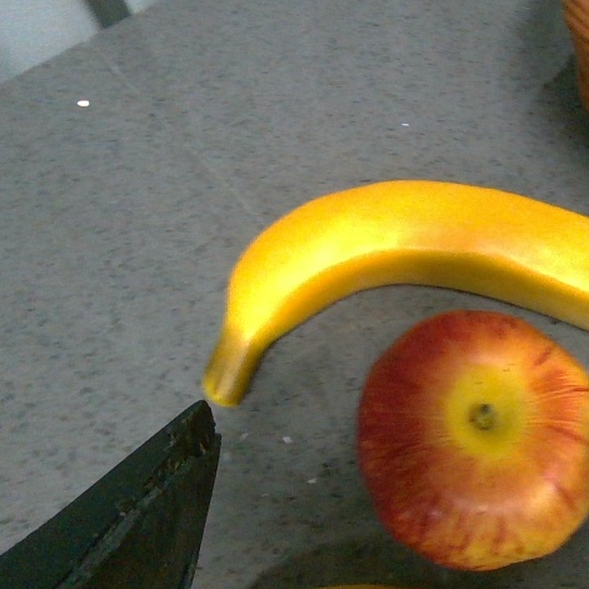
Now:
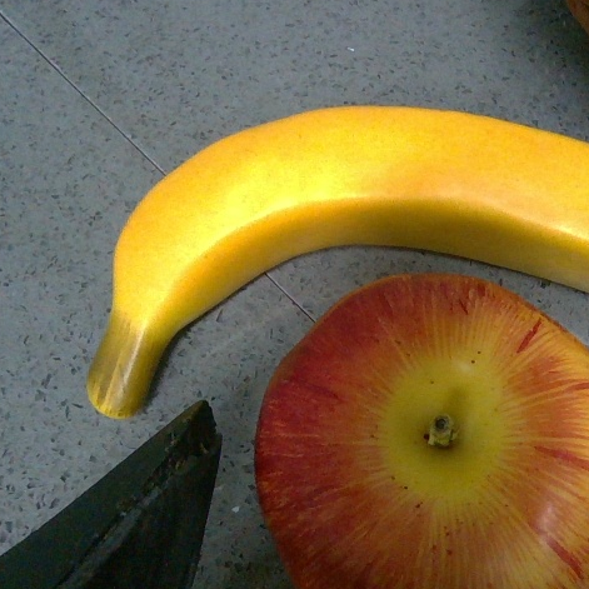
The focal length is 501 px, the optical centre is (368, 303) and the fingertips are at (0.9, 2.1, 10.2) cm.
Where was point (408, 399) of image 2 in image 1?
[464, 392]
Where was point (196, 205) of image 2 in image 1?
[297, 247]
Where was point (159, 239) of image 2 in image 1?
[267, 271]
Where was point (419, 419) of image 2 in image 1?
[471, 405]
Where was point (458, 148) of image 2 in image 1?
[493, 217]
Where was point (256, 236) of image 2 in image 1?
[339, 273]
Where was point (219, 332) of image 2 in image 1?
[299, 345]
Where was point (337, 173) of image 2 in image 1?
[403, 230]
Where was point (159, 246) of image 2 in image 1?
[267, 277]
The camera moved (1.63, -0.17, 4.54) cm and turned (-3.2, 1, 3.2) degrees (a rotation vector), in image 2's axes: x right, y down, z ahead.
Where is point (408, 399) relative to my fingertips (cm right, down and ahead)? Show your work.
Match in image 1: (464, 392)
Lens distortion: small
With the camera's turn undone = (464, 392) rotated by (3.2, -1, -3.2) degrees = (458, 358)
Parallax in x = 458 - 408 = 50 px
Pixels from centre = 458 - 368 = 90 px
Depth = (focal length * move right - pixels from centre * move ahead) / parallax = (501 * 1.63 - 90 * 4.54) / 50 = (816.63 - 408.6) / 50 = 408.03 / 50 = 8.2 cm
Right of the camera = (x - centre x) * depth / focal length = (408 - 368) * 8.2 / 501 = 0.7 cm
Down from the camera = (y - centre y) * depth / focal length = (399 - 303) * 8.2 / 501 = 1.6 cm
From the fingertips = (right, down, depth) - fingertips = (0.7, 1.6, 8.2) - (0.9, 2.1, 10.2) = (-0.2, -0.5, -2.0) cm
If I closed now, would that point be between the fingertips? maybe
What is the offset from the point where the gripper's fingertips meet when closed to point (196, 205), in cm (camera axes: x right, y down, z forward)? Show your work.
Match in image 1: (297, 247)
Lens distortion: small
With the camera's turn undone = (297, 247) rotated by (3.2, -1, -3.2) degrees = (284, 223)
Parallax in x = 284 - 196 = 88 px
Pixels from centre = 284 - 368 = -84 px
Depth = (focal length * move right - pixels from centre * move ahead) / parallax = (501 * 1.63 - (-84) * 4.54) / 88 = (816.63 - (-381.36)) / 88 = 1197.99 / 88 = 13.6 cm
Right of the camera = (x - centre x) * depth / focal length = (196 - 368) * 13.6 / 501 = -4.7 cm
Down from the camera = (y - centre y) * depth / focal length = (205 - 303) * 13.6 / 501 = -2.7 cm
From the fingertips = (right, down, depth) - fingertips = (-4.7, -2.7, 13.6) - (0.9, 2.1, 10.2) = (-5.6, -4.8, 3.4) cm
If I closed now, would that point be between the fingertips? no
